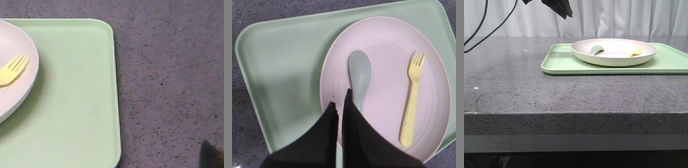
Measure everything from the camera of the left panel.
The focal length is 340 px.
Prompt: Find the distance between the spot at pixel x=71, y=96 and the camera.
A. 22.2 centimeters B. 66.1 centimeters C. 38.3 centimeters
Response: C

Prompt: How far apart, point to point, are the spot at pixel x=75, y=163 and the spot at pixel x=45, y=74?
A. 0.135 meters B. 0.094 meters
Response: A

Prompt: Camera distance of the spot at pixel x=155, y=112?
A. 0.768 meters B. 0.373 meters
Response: B

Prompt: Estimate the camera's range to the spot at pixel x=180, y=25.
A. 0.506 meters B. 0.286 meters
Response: A

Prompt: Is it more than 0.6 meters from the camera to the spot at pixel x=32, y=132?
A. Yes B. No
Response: B

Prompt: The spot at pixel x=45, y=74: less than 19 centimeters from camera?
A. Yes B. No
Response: B

